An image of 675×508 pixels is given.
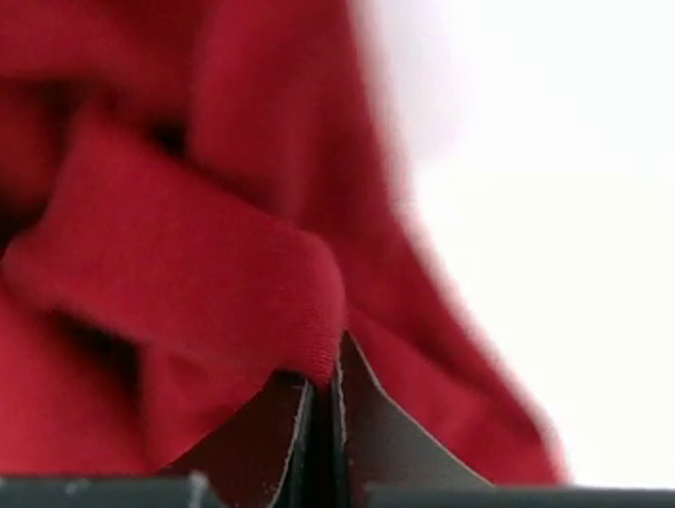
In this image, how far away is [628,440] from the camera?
0.25 meters

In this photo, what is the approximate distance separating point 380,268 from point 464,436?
0.06 m

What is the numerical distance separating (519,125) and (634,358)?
87mm

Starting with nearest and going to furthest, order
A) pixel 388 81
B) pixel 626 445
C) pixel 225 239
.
pixel 225 239, pixel 388 81, pixel 626 445

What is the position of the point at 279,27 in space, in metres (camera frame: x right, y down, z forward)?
(-0.014, -0.053, 0.176)

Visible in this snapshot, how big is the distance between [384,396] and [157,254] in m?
0.08

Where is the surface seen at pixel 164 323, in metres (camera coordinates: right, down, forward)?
(-0.038, 0.015, 0.166)

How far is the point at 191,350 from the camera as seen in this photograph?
0.532 ft

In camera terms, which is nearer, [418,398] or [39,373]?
[39,373]

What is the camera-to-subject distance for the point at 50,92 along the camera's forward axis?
0.19 m

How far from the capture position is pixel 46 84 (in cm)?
18.5

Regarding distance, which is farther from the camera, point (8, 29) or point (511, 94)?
point (511, 94)

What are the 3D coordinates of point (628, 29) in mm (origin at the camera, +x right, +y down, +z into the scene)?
(82, -64, 213)

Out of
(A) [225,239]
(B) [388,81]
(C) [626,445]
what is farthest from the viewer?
(C) [626,445]

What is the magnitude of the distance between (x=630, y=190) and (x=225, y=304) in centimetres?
13.3

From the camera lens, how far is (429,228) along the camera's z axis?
22.6 centimetres

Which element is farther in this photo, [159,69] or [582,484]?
[582,484]

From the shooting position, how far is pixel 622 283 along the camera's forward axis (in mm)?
236

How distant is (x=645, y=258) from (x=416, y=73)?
93 millimetres

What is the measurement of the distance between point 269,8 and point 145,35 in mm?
31

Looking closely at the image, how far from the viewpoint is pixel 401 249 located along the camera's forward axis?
212 mm

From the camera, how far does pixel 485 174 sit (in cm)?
22.2

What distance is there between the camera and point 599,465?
10.08 inches
